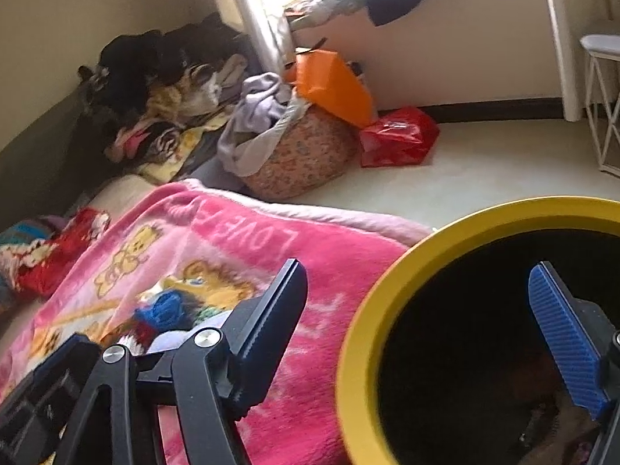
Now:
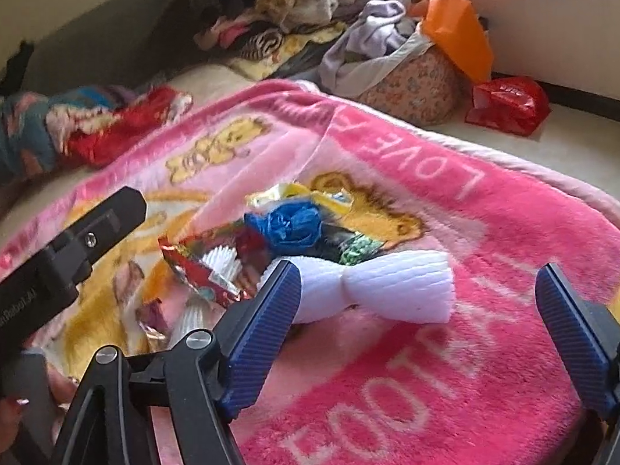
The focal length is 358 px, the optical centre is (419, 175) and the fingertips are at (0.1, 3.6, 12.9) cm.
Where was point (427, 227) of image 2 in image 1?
[257, 289]
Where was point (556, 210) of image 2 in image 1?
[347, 251]
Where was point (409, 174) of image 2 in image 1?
[245, 248]
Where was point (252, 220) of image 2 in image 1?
[140, 313]
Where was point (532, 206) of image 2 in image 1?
[328, 252]
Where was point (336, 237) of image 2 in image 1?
[191, 312]
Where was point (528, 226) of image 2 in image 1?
[322, 271]
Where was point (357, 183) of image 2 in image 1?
[212, 266]
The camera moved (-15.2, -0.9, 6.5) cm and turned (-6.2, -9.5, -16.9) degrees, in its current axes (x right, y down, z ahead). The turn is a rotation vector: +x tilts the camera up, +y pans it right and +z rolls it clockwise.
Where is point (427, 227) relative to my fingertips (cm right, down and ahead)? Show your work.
In image 1: (257, 289)
Lens distortion: too large to triangulate
Estimated depth ≈ 33.1 cm
Right of the camera = (x - centre x) · depth / focal length = (427 - 419) · 33.1 / 358 = 0.7 cm
Down from the camera = (y - centre y) · depth / focal length = (227 - 175) · 33.1 / 358 = 4.8 cm
From the fingertips = (right, down, depth) - fingertips = (0.7, 4.8, 33.1) - (0.1, 3.6, 12.9) = (0.6, 1.2, 20.2) cm
Between the fingers? no
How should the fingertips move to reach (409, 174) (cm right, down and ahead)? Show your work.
In image 1: (245, 248)
Lens distortion: too large to triangulate
Estimated depth ≈ 38.5 cm
Right of the camera = (x - centre x) · depth / focal length = (409 - 419) · 38.5 / 358 = -1.1 cm
Down from the camera = (y - centre y) · depth / focal length = (174 - 175) · 38.5 / 358 = -0.1 cm
From the fingertips = (right, down, depth) - fingertips = (-1.1, -0.1, 38.5) - (0.1, 3.6, 12.9) = (-1.2, -3.7, 25.6) cm
Between the fingers? no
